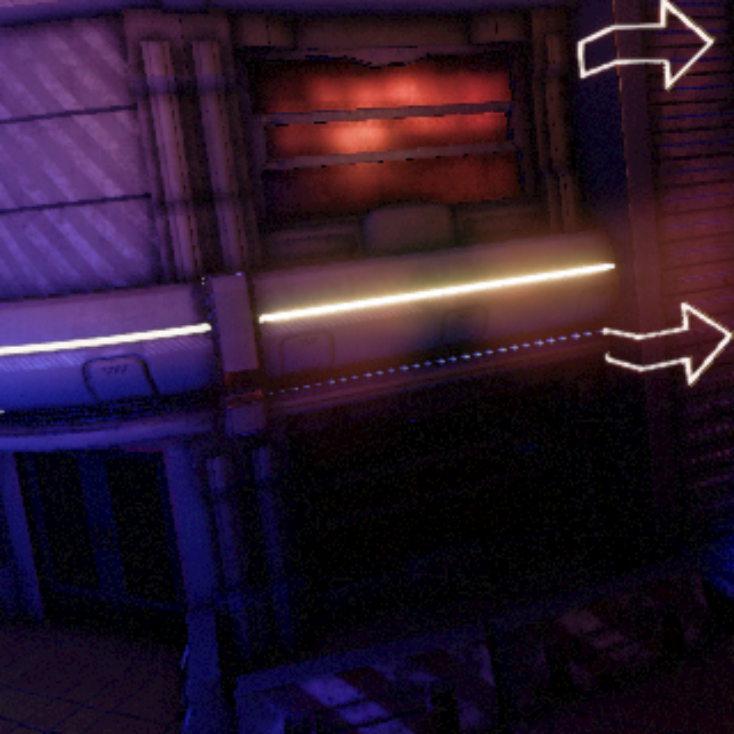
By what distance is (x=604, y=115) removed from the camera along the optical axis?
8732 mm

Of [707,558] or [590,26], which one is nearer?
[590,26]

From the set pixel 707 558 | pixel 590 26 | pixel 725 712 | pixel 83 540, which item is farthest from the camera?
pixel 83 540

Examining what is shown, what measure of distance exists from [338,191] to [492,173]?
216 cm

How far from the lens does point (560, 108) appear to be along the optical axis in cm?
941

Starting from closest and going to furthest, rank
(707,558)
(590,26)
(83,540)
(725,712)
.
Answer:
(725,712), (590,26), (707,558), (83,540)

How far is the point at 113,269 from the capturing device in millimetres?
8933

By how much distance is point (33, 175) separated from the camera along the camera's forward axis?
8.86m

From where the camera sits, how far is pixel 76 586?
11297mm

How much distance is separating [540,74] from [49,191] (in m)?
6.21

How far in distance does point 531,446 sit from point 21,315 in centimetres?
666

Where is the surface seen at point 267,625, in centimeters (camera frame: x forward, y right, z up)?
(967, -112, -309)

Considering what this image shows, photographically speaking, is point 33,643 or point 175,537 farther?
point 33,643

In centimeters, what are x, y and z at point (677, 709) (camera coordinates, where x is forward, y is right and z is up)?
(735, 316, -340)

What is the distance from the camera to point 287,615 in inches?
378

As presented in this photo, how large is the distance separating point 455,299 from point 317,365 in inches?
70.4

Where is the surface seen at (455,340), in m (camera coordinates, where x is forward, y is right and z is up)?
(9.04, 1.14, 0.36)

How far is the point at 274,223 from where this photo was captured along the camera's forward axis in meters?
9.23

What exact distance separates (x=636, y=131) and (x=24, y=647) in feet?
34.5

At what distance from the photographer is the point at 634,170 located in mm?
8520

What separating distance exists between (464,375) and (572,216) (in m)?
2.64

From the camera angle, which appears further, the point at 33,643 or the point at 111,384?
the point at 33,643

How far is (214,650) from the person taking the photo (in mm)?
8391
